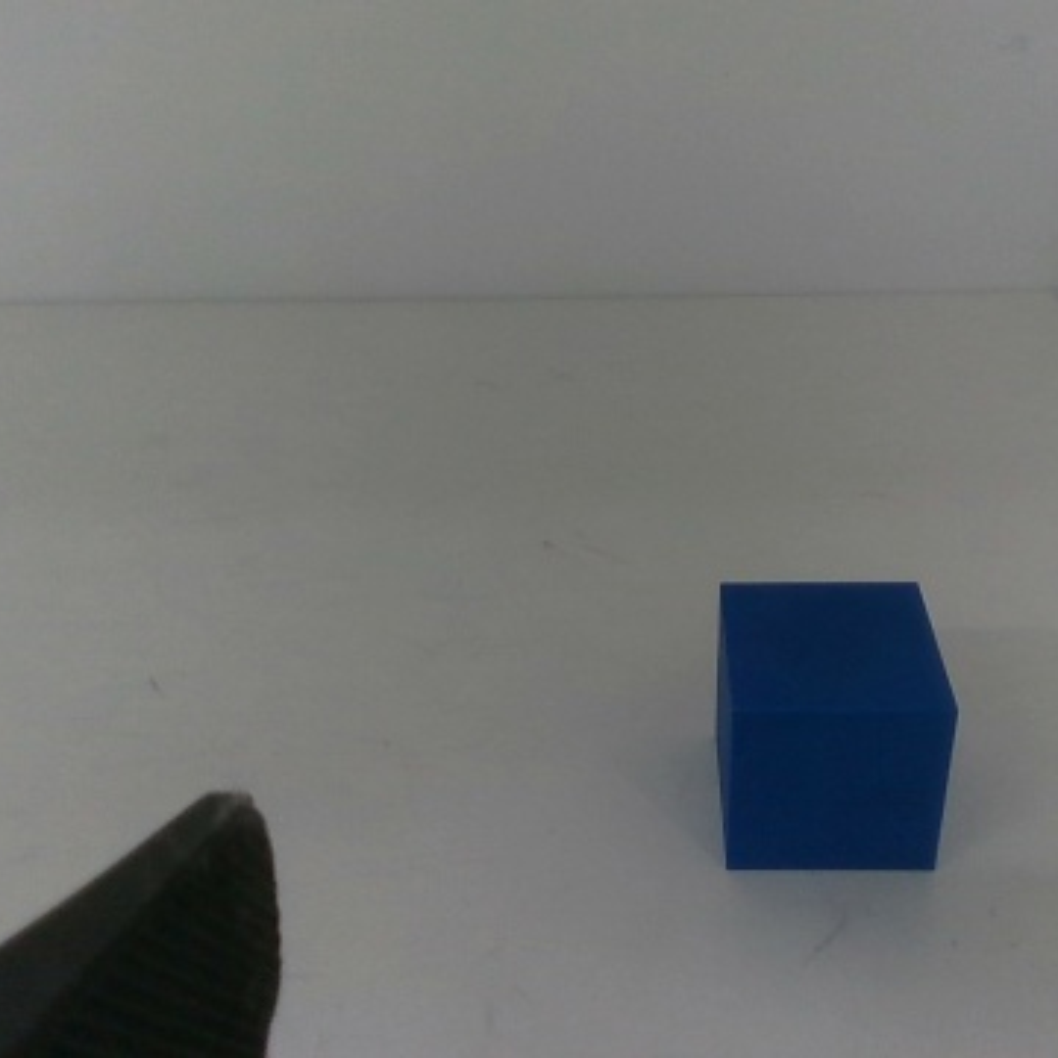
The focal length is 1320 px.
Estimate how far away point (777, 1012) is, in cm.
28.8
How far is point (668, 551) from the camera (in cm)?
44.7
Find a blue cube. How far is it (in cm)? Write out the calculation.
Pixel: (839, 724)
Endpoints: (837, 583), (837, 868)
Size in the image = 868 − 583 = 285 px
True size ≈ 6.9 cm
Depth = focal length × true size ÷ size in the image = 1320 × 6.9 ÷ 285 = 32.0 cm
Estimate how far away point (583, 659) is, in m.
0.395
